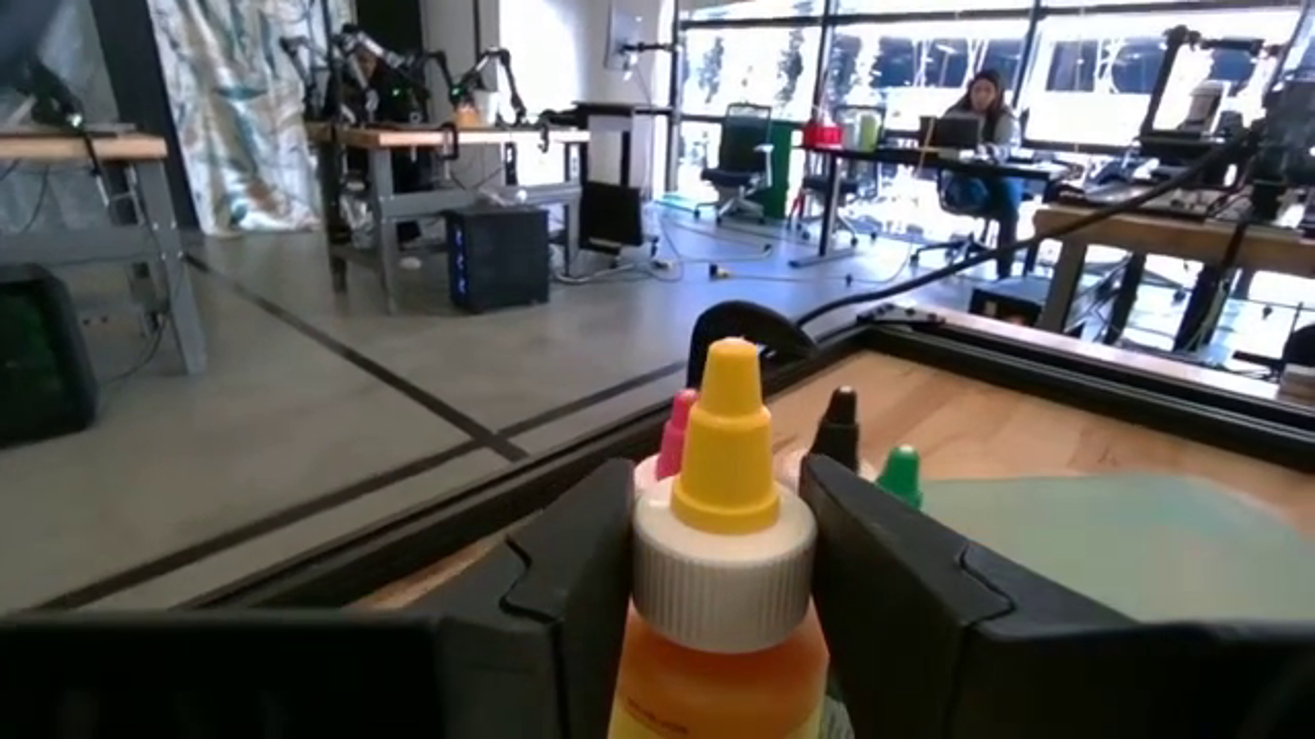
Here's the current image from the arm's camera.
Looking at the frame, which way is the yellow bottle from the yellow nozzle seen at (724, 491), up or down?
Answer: down
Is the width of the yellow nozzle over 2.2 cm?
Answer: no
